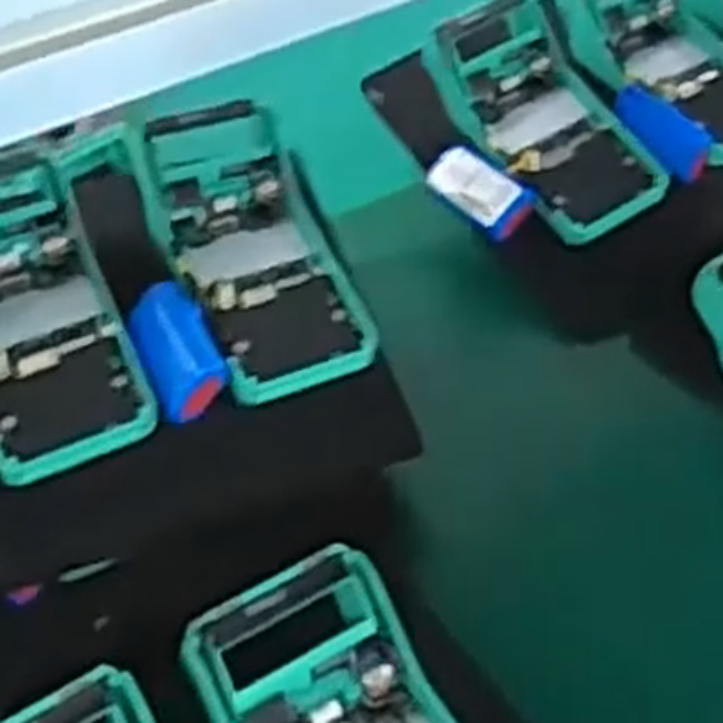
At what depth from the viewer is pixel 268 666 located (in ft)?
1.664

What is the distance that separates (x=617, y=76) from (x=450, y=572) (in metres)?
0.346

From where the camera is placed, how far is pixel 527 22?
802 millimetres

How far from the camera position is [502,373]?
0.734 meters

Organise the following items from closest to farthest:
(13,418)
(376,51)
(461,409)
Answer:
(13,418) → (461,409) → (376,51)

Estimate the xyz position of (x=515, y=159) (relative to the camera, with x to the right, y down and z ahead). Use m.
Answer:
(0.095, -0.125, 0.777)

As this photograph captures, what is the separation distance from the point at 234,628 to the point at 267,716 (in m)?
0.034

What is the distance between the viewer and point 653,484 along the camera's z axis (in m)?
0.660

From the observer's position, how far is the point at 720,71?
814mm

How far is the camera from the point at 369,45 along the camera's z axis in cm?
84.0

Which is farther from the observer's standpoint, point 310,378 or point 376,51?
point 376,51

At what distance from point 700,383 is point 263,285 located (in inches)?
9.74

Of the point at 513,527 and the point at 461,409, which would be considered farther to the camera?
the point at 461,409

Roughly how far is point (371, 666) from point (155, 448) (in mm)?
166

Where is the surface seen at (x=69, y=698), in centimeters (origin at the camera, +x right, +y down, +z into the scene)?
(-10.3, 11.9, 49.3)

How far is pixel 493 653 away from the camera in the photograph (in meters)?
0.588

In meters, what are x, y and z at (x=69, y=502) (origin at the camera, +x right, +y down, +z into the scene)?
(-0.135, 0.063, 0.627)

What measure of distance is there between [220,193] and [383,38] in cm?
21.4

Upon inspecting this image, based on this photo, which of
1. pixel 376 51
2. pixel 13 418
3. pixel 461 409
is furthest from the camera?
pixel 376 51

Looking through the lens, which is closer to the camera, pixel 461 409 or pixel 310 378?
pixel 310 378

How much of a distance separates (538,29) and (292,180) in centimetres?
20.2

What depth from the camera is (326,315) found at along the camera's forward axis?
66.1 centimetres

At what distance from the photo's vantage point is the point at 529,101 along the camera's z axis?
81.0 cm
